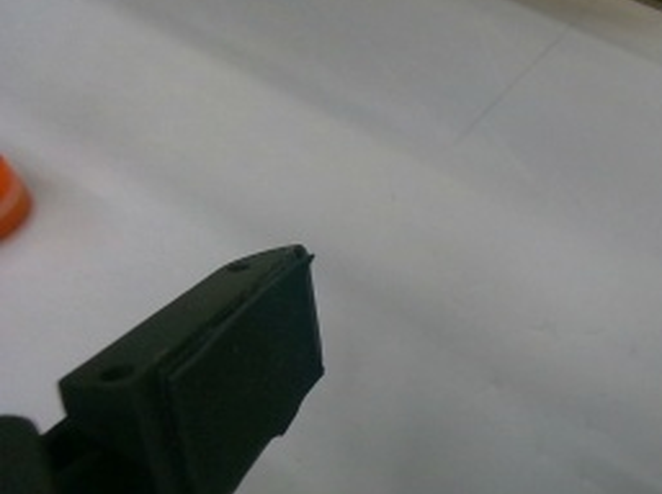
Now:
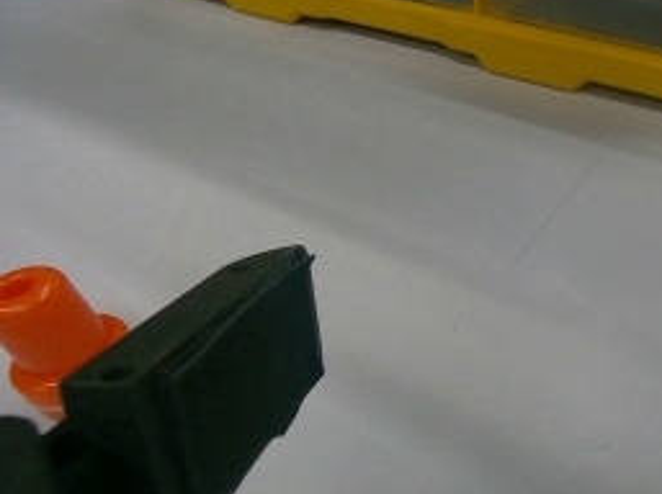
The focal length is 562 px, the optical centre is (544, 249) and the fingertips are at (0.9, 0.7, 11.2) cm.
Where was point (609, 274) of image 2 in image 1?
[561, 159]
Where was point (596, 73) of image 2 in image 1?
out of view
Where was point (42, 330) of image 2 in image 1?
out of view
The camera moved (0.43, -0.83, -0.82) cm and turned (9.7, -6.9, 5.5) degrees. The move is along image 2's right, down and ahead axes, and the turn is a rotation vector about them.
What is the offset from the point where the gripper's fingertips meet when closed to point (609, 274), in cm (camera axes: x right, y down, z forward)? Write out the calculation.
Match in image 1: (561, 159)
Lens distortion: small
Without the rotation = (561, 159) rotated by (-9.7, 6.9, -5.5) degrees = (625, 250)
Disparity in y = 250 − 274 = -24 px
Pixels from centre = 250 − 249 = 1 px
Depth = (focal length × move down − pixels from centre × move ahead) ÷ disparity = (562 × (-0.83) − 1 × (-0.82)) ÷ (-24) = (-466.46 − (-0.82)) ÷ (-24) = -465.64 ÷ (-24) = 19.4 cm
Right of the camera = (x − centre x) × depth ÷ focal length = (609 − 544) × 19.4 ÷ 562 = 2.2 cm
Down from the camera = (y − centre y) × depth ÷ focal length = (274 − 249) × 19.4 ÷ 562 = 0.9 cm
Offset = (right, down, depth) − fingertips = (2.2, 0.9, 19.4) − (0.9, 0.7, 11.2) = (1.3, 0.2, 8.2) cm
If I closed now, would that point be between the fingertips? no
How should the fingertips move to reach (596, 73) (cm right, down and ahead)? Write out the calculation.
Match in image 1: out of view, so can't triangulate
Depth ≈ 27.0 cm
Right of the camera = (x − centre x) × depth ÷ focal length = (596 − 544) × 27.0 ÷ 562 = 2.5 cm
Down from the camera = (y − centre y) × depth ÷ focal length = (73 − 249) × 27.0 ÷ 562 = -8.5 cm
Offset = (right, down, depth) − fingertips = (2.5, -8.5, 27.0) − (0.9, 0.7, 11.2) = (1.6, -9.2, 15.8) cm
If I closed now, would that point be between the fingertips? no
